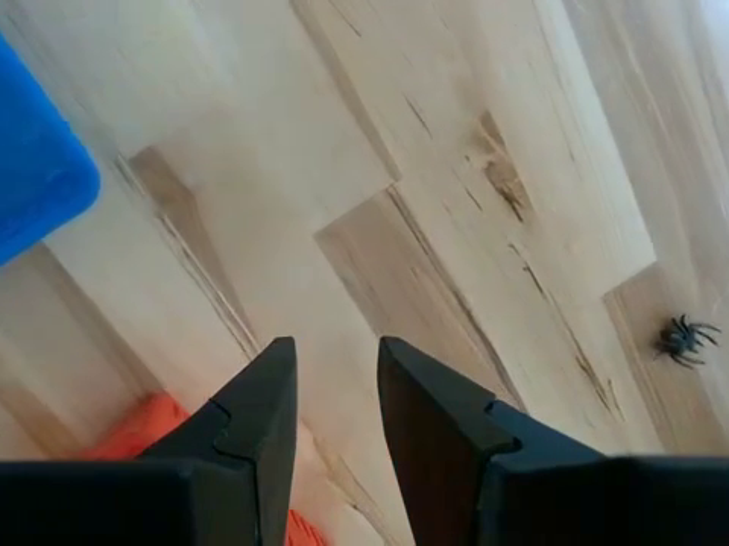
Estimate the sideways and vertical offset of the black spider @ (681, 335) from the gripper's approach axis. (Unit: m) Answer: right: 0.183 metres, down: 0.060 metres
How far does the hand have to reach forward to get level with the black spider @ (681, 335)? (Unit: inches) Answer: 4.9 inches
